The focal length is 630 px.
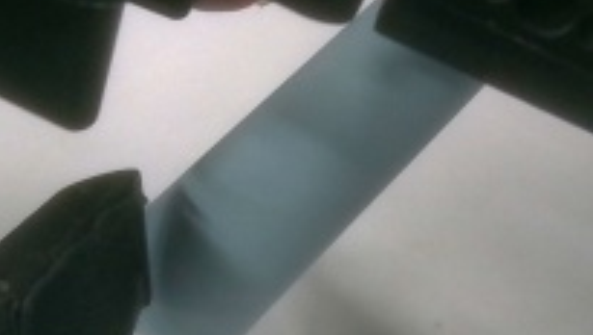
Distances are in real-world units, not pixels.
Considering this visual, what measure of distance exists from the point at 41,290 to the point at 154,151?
0.17 meters

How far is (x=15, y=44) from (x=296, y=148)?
0.04m

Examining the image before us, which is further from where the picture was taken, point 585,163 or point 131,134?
point 131,134

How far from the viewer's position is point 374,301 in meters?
0.16

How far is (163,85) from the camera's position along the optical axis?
11.06 inches

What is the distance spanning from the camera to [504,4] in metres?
0.04

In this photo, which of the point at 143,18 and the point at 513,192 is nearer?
the point at 513,192

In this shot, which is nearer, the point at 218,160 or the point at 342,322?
the point at 218,160

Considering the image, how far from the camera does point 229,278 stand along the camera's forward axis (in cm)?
10.2

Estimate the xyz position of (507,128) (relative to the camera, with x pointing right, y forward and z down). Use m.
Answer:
(0.065, 0.190, -0.012)

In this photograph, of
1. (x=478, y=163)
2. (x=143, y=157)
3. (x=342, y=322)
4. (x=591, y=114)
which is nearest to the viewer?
(x=591, y=114)

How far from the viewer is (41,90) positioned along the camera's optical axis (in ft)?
0.21

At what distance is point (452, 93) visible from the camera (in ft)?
0.24

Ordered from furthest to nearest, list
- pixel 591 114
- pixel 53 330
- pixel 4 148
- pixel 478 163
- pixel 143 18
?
1. pixel 143 18
2. pixel 4 148
3. pixel 478 163
4. pixel 53 330
5. pixel 591 114

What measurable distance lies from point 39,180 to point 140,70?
73 mm

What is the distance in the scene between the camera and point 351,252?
17.5 cm

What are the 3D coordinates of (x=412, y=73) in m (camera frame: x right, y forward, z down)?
(0.016, 0.084, -0.013)

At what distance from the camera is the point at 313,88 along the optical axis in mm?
91

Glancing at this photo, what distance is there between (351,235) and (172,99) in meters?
0.12

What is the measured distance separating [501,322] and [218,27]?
209 millimetres

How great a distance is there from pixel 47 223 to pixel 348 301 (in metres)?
0.09

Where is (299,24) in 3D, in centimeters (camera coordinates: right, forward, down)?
(0.2, 28.0, -6.4)

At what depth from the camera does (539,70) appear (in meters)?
0.05
